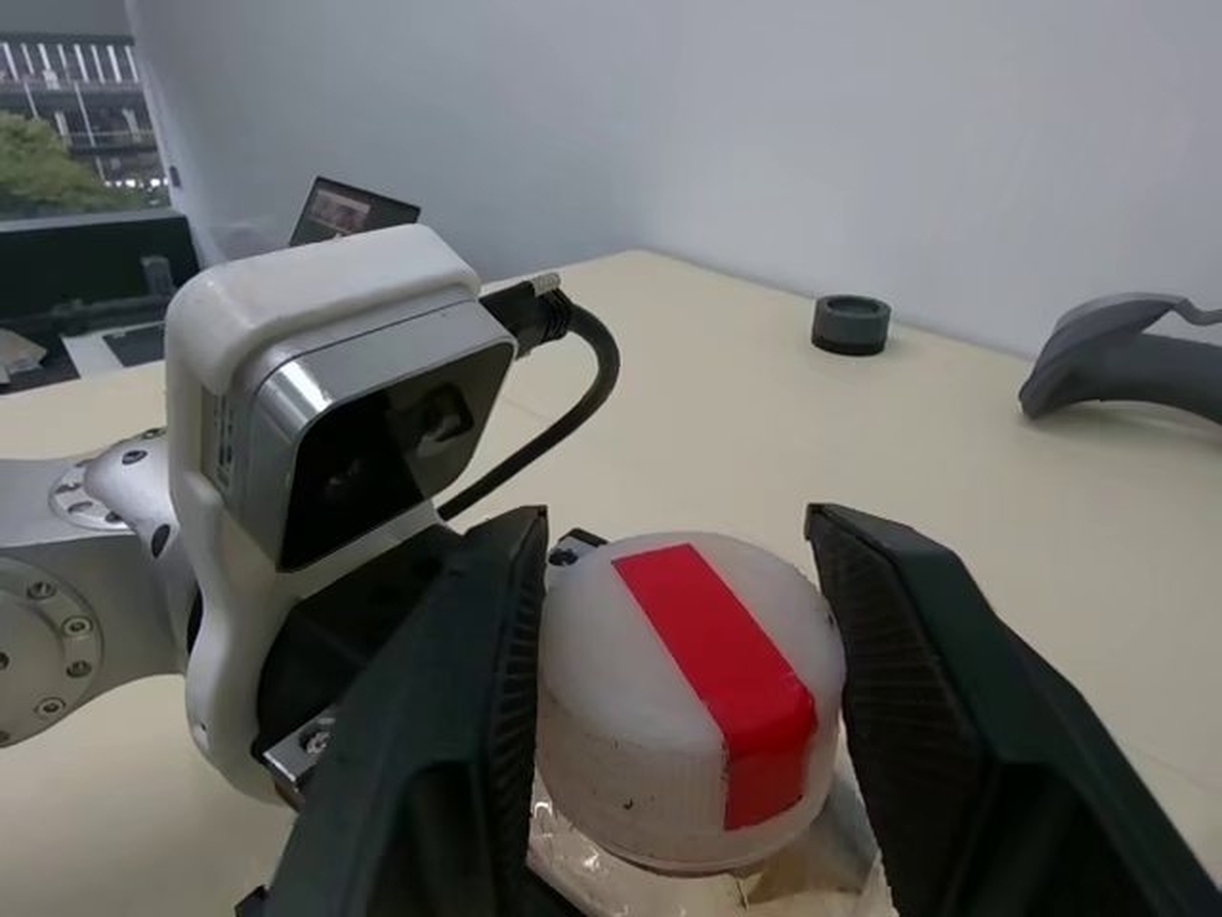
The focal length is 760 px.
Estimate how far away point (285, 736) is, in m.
0.136
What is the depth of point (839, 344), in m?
0.598
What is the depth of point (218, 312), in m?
0.097
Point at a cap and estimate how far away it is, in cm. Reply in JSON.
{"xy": [688, 692], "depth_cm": 8.0}
